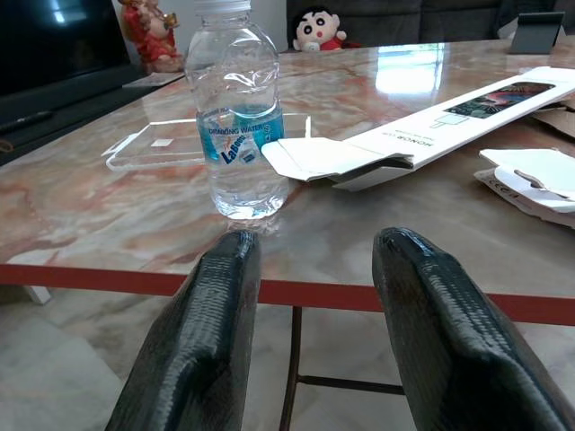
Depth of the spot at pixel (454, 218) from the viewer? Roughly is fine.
Roughly 236 mm.

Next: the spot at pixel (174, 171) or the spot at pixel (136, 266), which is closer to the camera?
The spot at pixel (136, 266).

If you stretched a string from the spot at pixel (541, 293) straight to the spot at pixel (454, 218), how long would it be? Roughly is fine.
72 mm

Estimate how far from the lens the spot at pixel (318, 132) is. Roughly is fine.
Around 407 mm.

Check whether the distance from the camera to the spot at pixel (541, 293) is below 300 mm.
Yes.

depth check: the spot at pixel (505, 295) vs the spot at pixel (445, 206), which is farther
The spot at pixel (445, 206) is deeper.

